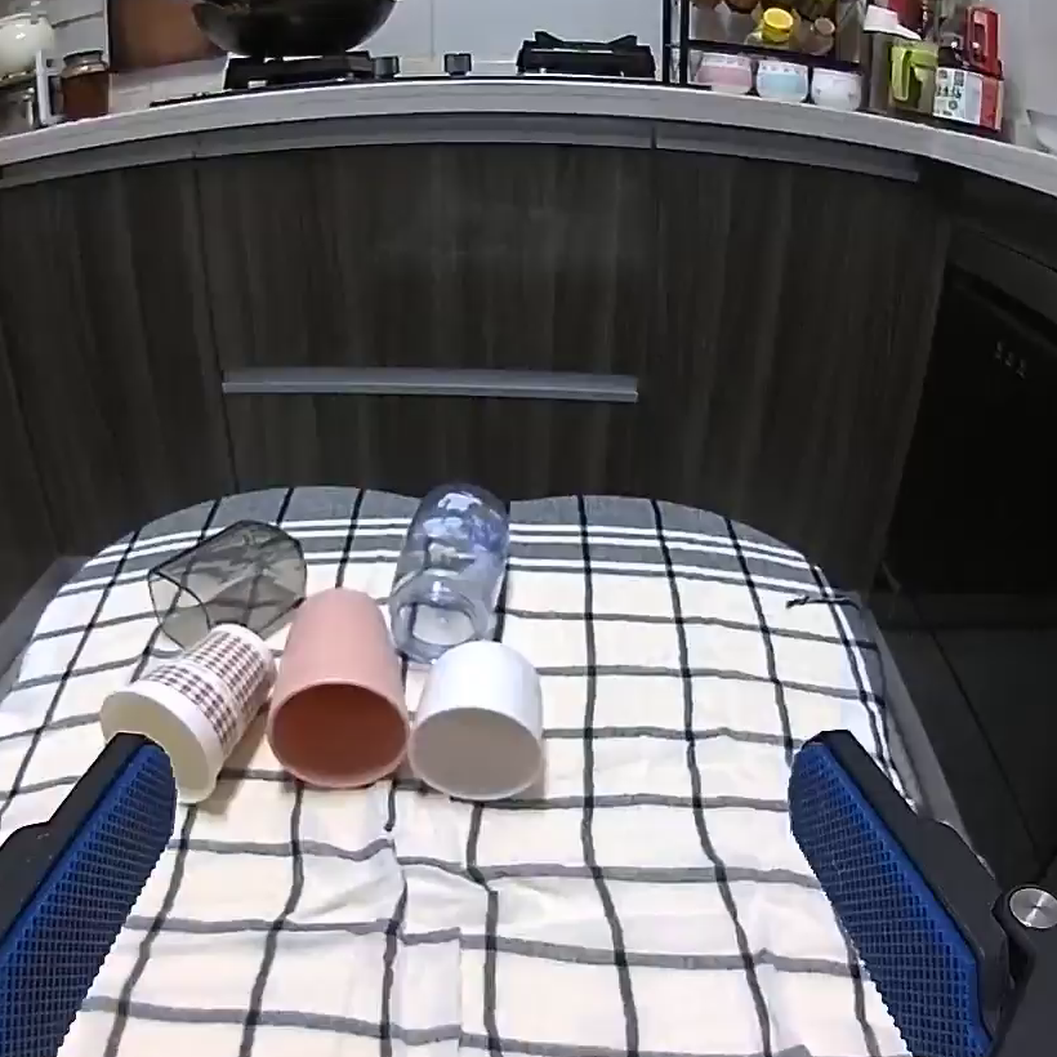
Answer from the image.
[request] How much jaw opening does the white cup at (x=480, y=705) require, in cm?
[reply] about 6.2 cm
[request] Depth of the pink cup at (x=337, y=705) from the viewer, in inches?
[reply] about 16.5 in
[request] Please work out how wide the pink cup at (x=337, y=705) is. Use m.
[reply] about 0.065 m
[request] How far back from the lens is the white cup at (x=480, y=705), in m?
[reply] about 0.377 m
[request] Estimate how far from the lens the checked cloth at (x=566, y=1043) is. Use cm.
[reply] about 28.2 cm
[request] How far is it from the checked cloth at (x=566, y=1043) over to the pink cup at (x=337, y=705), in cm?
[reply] about 21.5 cm
